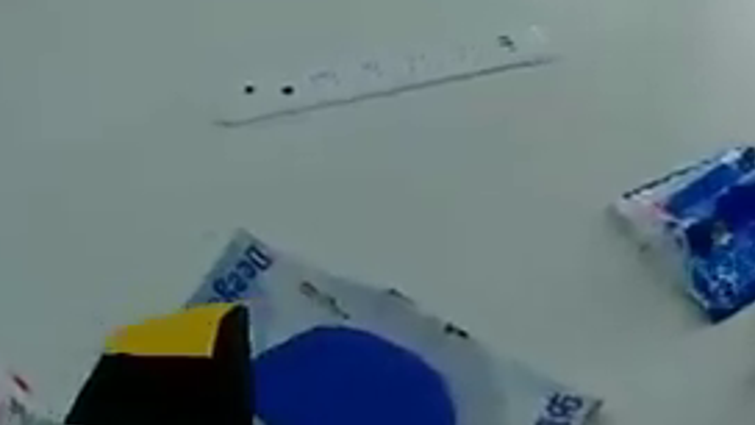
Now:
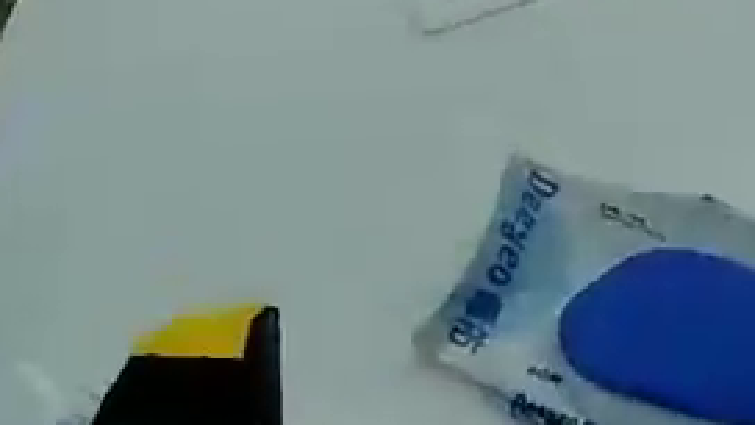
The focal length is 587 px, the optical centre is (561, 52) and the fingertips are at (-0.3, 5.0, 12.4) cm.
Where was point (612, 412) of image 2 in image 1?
out of view
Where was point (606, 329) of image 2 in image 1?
[282, 384]
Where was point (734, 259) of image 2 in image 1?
[406, 348]
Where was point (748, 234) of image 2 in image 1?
[424, 328]
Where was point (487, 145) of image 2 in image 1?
[223, 220]
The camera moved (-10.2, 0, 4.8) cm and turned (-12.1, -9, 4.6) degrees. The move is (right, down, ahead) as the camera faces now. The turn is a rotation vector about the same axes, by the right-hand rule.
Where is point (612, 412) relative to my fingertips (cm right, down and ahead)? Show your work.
In image 1: out of view, so can't triangulate
Estimated depth ≈ 20.0 cm
Right of the camera ≈ 2.0 cm
Down from the camera ≈ 14.2 cm
From the fingertips = (right, down, depth) - fingertips = (2.0, 14.2, 20.0) - (-0.3, 5.0, 12.4) = (2.3, 9.2, 7.6) cm
If I closed now, would that point be between the fingertips? no
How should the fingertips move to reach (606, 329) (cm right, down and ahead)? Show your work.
In image 1: (282, 384)
Lens distortion: too large to triangulate
Estimated depth ≈ 22.4 cm
Right of the camera ≈ 1.9 cm
Down from the camera ≈ 11.5 cm
From the fingertips = (right, down, depth) - fingertips = (1.9, 11.5, 22.4) - (-0.3, 5.0, 12.4) = (2.2, 6.5, 10.0) cm
If I closed now, would that point be between the fingertips? no
